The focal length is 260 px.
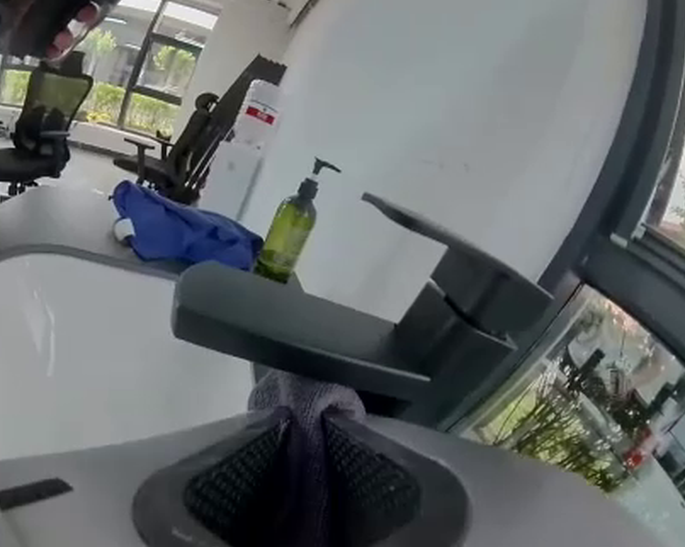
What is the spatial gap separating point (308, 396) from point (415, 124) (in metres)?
0.482

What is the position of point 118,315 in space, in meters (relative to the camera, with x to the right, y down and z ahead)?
(-0.217, 0.039, 0.192)

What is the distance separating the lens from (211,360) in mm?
212

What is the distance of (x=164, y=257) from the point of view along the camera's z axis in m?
0.279

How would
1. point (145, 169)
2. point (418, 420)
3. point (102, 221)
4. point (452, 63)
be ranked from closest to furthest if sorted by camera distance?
point (418, 420) → point (102, 221) → point (452, 63) → point (145, 169)

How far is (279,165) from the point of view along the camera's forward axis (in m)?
1.191

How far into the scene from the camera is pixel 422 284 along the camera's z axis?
0.342 m

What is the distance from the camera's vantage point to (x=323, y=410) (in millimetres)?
98

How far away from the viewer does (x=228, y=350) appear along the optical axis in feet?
0.271

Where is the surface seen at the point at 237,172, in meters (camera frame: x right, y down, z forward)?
(-0.699, -0.697, 1.587)

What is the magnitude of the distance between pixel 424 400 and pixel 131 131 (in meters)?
4.844

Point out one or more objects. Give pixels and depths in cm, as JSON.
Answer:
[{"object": "green soap bottle", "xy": [291, 233], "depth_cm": 36.7}, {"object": "dark faucet", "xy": [298, 325], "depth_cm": 9.8}, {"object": "grey cloth", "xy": [298, 478], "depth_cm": 9.2}]

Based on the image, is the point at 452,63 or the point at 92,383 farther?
the point at 452,63

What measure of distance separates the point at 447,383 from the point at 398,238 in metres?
0.308

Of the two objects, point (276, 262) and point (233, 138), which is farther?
point (233, 138)

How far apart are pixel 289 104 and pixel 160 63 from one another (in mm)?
3389

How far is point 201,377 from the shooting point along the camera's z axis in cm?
19.1

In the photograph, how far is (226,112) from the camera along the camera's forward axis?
6.126 feet
